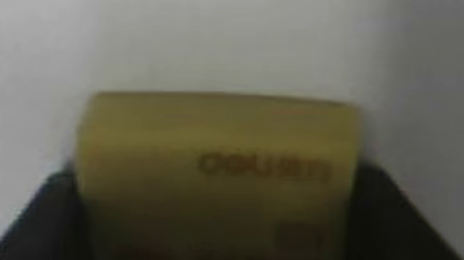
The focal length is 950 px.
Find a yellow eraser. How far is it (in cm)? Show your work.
Location: (216, 152)
Opposite edges: (78, 190), (348, 203)
Size in pixels = sqrt((348 - 78)**2 + (203 - 190)**2) = 270 px
True size ~ 3.0 cm
Distance from the camera = focal length * true size / size in pixels = 950 * 3.0 / 270 = 10.6 cm
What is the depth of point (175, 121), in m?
0.107
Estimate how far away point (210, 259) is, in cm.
11.0
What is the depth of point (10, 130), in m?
0.113
